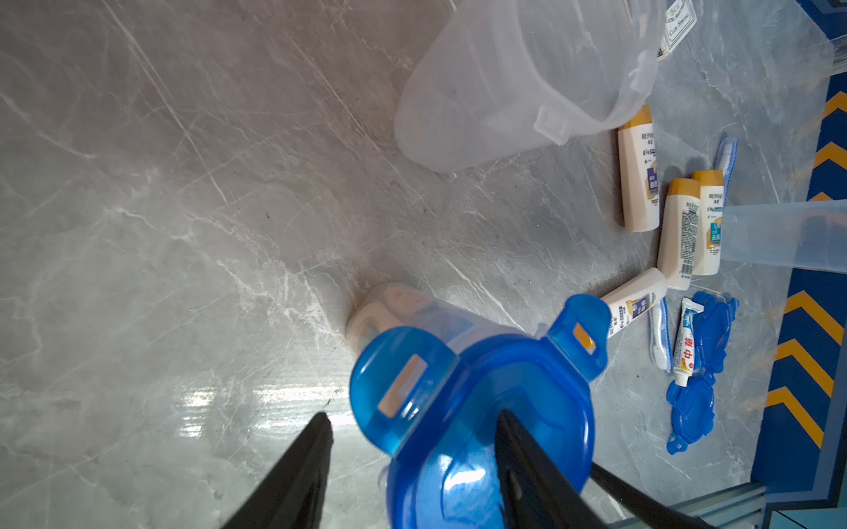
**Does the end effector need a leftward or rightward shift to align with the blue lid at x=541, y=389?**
right

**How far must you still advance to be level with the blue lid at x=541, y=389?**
0.011 m

